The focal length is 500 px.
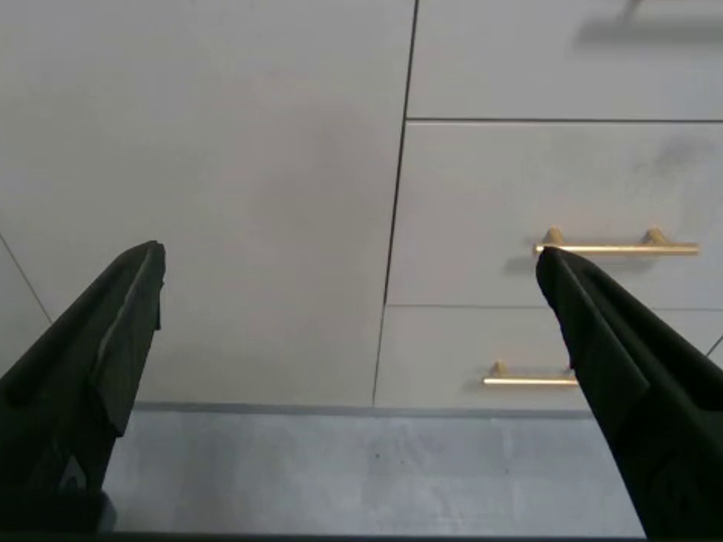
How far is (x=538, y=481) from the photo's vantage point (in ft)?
2.12

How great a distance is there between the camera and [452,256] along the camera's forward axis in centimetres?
43.8

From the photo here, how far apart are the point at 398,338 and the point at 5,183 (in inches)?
14.79

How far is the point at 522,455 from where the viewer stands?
0.66m

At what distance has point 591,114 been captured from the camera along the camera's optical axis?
354 mm

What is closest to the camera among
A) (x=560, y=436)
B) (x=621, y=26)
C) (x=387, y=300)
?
(x=621, y=26)

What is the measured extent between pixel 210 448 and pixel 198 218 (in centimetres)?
36.9

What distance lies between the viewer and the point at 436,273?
1.483ft

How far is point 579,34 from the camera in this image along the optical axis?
12.48 inches

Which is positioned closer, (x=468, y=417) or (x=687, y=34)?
(x=687, y=34)

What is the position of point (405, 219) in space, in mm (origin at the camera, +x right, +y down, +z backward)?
(34, -41, -409)

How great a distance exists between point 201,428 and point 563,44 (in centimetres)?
59.0

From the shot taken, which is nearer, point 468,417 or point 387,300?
point 387,300

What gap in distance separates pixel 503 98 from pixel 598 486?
0.53 metres

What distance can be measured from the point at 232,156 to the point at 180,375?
302 mm

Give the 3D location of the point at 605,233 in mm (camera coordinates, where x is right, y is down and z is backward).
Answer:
(197, -31, -427)

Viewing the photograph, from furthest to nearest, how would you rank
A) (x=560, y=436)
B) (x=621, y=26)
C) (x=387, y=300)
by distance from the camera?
1. (x=560, y=436)
2. (x=387, y=300)
3. (x=621, y=26)

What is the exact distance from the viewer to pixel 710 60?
33.3 centimetres

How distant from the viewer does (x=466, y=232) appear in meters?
0.42

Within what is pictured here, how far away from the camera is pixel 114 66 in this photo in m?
0.32

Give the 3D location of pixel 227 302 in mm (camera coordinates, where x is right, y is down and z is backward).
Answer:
(-130, 30, -473)

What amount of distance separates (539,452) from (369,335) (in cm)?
31.8

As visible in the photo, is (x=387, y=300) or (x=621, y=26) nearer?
(x=621, y=26)
